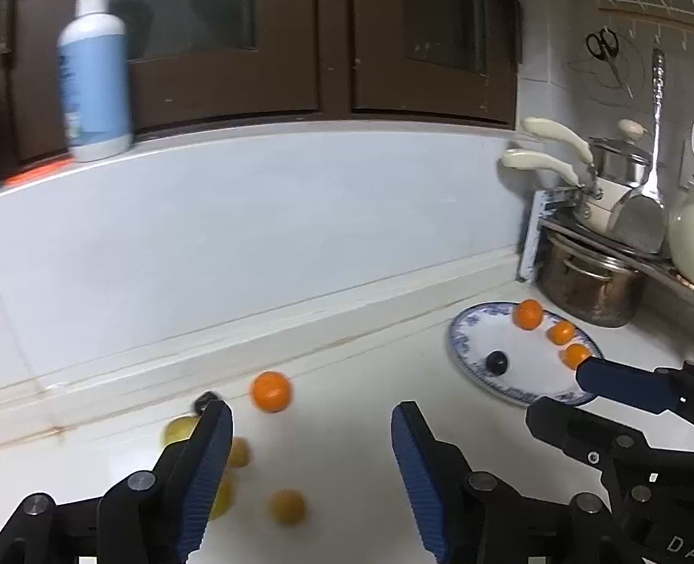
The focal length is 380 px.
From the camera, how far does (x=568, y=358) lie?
0.399 meters

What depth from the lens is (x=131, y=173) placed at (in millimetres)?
262

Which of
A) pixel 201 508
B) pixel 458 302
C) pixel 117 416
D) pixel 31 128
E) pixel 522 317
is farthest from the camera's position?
pixel 458 302

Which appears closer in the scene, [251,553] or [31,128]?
[251,553]

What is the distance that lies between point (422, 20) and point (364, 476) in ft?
1.769

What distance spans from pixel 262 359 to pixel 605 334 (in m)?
0.490

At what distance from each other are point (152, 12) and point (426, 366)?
0.475m

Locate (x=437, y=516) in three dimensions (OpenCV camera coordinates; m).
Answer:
(0.020, 0.048, 0.067)

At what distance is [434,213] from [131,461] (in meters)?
0.435

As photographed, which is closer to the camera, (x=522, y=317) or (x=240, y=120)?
(x=240, y=120)

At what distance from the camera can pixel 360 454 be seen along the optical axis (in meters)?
0.300

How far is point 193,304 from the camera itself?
340 mm

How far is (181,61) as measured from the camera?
29.9 cm

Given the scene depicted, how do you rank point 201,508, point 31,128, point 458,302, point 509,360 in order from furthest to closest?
1. point 458,302
2. point 509,360
3. point 31,128
4. point 201,508

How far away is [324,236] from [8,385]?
36.7cm

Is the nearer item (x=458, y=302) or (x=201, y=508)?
(x=201, y=508)

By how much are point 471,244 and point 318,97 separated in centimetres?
29.6

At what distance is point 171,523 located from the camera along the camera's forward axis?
0.060 meters

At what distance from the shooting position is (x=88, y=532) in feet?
0.172

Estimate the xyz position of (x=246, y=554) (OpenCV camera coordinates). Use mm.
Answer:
(-67, 190, 208)

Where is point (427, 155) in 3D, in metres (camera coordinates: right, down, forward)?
(0.096, -0.148, 0.422)

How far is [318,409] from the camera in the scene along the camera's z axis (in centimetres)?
34.6

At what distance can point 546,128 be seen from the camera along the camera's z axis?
1.391 ft
